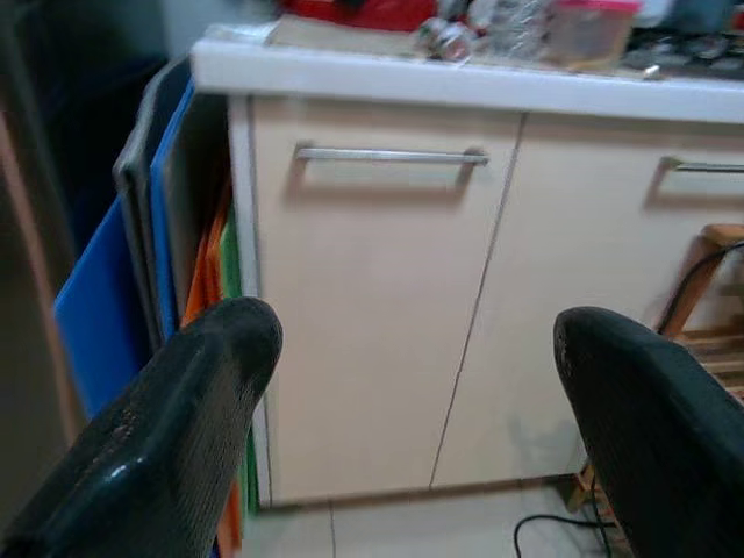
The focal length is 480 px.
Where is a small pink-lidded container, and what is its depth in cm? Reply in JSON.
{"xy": [587, 29], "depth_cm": 49.3}
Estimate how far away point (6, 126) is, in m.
0.370
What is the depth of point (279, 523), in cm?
86.3
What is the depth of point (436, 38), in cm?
45.4
